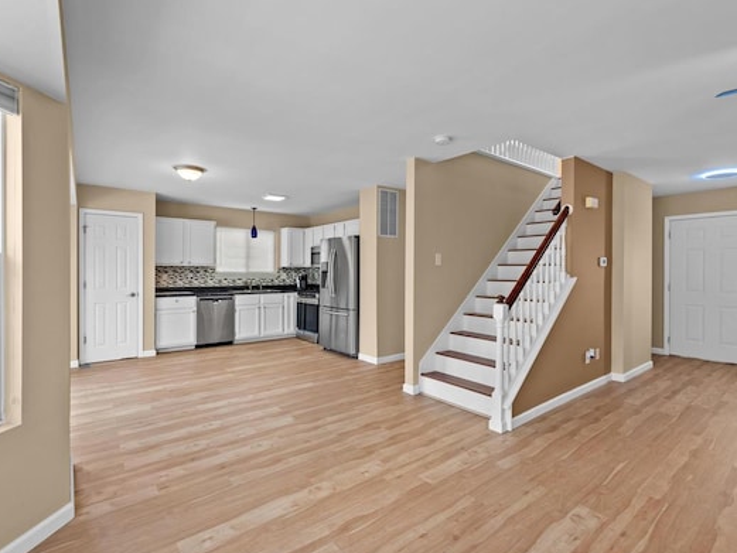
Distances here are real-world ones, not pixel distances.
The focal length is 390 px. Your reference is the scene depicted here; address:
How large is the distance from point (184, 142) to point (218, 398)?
245 centimetres

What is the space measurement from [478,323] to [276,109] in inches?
116

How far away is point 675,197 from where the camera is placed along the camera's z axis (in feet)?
19.0

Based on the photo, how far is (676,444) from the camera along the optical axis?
9.45 feet

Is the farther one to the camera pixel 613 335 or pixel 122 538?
pixel 613 335

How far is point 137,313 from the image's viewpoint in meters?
5.47

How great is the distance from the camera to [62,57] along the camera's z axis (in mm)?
1511

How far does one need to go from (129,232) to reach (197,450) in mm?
3915

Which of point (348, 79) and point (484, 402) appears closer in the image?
point (348, 79)

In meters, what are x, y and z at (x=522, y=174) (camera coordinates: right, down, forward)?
(2.07, -1.37, 5.24)

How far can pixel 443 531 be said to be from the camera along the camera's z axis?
6.25ft

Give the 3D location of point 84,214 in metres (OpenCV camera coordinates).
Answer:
(-3.75, -0.82, 5.02)

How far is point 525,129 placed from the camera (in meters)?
3.17

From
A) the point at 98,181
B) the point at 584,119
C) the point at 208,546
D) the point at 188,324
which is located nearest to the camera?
the point at 208,546

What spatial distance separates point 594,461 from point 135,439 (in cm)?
328

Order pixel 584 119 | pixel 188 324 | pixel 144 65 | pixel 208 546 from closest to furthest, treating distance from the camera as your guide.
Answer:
pixel 208 546
pixel 144 65
pixel 584 119
pixel 188 324

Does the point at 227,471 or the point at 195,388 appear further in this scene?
the point at 195,388

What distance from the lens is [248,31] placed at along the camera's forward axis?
1.84 m

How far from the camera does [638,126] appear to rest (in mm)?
3129

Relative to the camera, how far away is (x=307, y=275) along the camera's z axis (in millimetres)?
7908

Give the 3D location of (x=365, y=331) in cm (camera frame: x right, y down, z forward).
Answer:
(-5, 78, 543)

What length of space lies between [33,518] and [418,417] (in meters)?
2.52

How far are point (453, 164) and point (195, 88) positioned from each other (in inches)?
110
